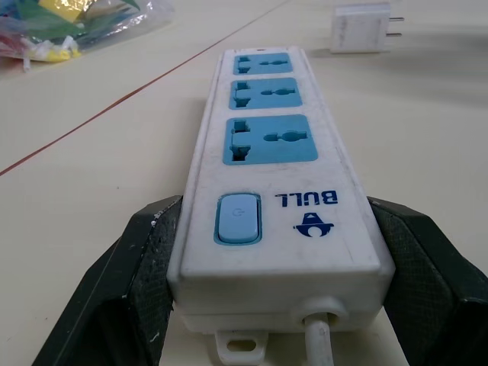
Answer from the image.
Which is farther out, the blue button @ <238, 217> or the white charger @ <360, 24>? It would be the white charger.
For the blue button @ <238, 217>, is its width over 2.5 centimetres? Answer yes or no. No.
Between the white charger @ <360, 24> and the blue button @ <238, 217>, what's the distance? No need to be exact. 26 centimetres or so.
